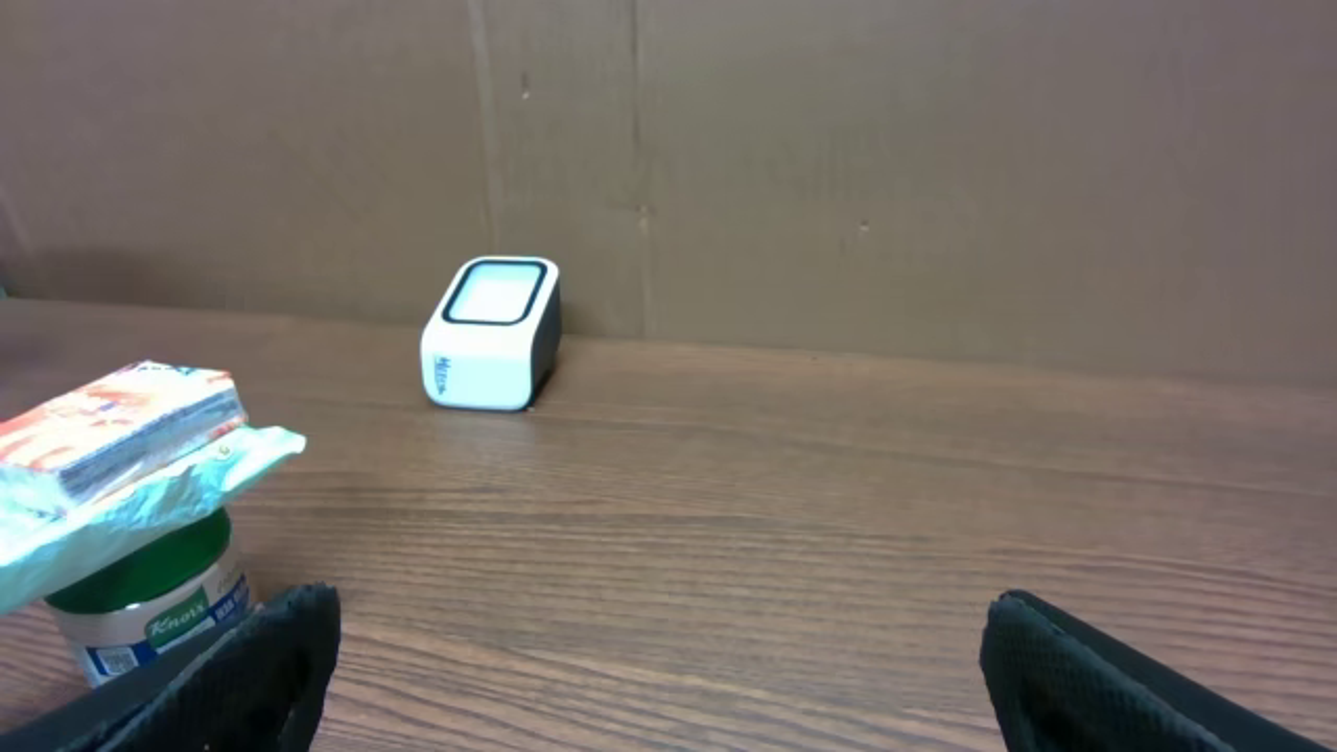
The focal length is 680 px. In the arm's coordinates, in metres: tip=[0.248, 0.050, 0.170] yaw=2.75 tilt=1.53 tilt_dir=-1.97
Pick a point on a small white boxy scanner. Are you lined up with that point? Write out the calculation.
Small white boxy scanner: pixel (494, 326)
Where the gripper would land if it went straight down: below the image
Gap right in the image ≈ -0.132 m
Gap up in the image ≈ 0.411 m
Image right, in the arm's axes = (cos(yaw), sin(yaw)) = (cos(2.75), sin(2.75)) = (-0.924, 0.382)
Image up, in the arm's axes = (-sin(yaw), cos(yaw)) = (-0.382, -0.924)
Move = gap right × image right + gap up × image up = -0.132 × (-0.924, 0.382) + 0.411 × (-0.382, -0.924) = (-0.035, -0.430) m
New position = tip + move = (0.248, 0.050) + (-0.035, -0.430) = (0.213, -0.380) m
Length of the move = √((-0.035)² + (-0.430)²) = 0.431 m
Lined up (within 0.02 m)? 0.431 ≥ 0.02, so no
